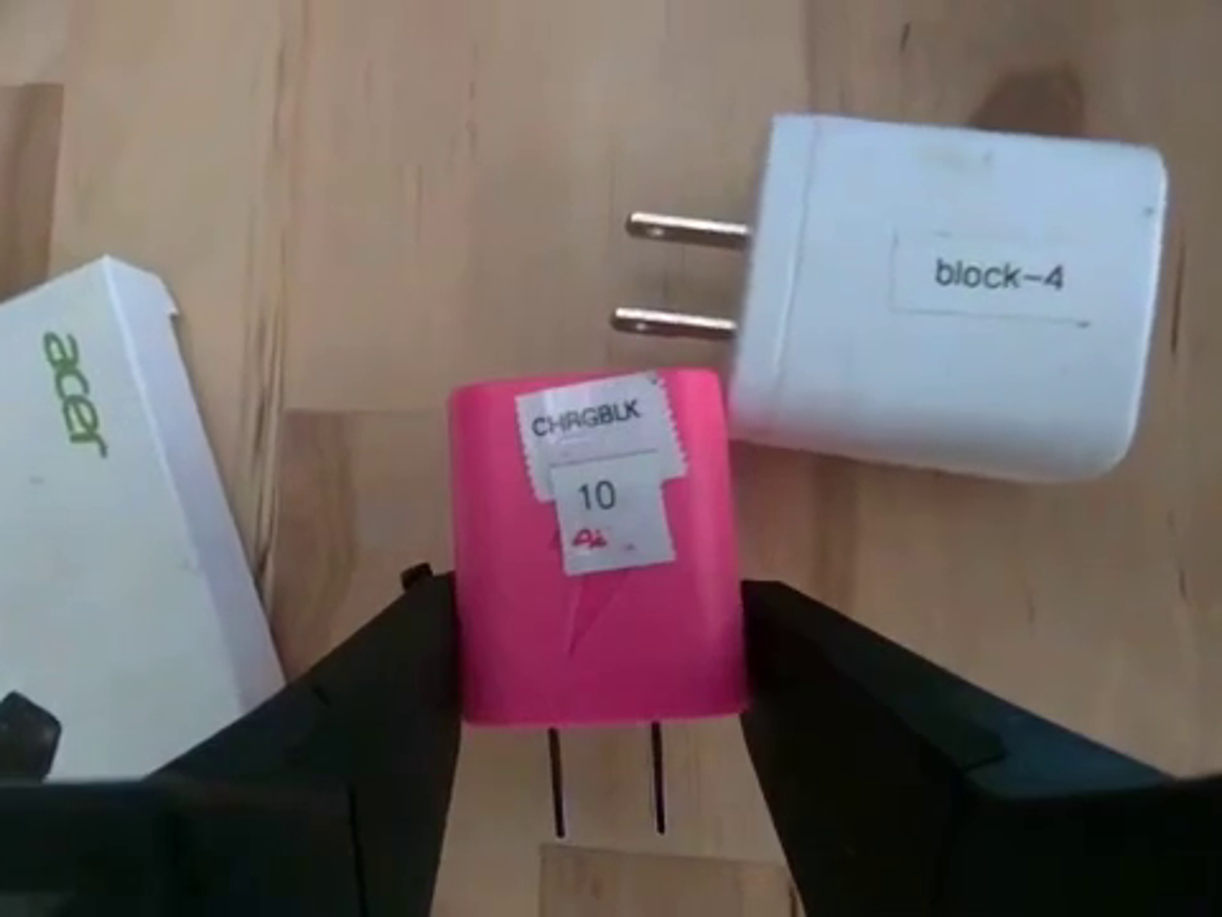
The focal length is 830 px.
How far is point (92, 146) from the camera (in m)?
0.140
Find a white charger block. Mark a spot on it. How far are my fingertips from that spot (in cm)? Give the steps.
Where the fingertips would meet: at (609, 605), depth ≈ 10.9 cm
White charger block: at (953, 278), depth ≈ 9.3 cm
Forward = object depth - fingertip depth = 9.3 - 10.9 = -1.6 cm
Right of the fingertips ≈ 3.7 cm
Down from the fingertips ≈ -3.9 cm
Straight-line distance = sqrt(forward^2 + right^2 + down^2) = sqrt((-1.6)^2 + 3.7^2 + (-3.9)^2) = 5.6 cm
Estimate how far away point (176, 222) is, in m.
0.137
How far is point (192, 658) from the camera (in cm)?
11.4
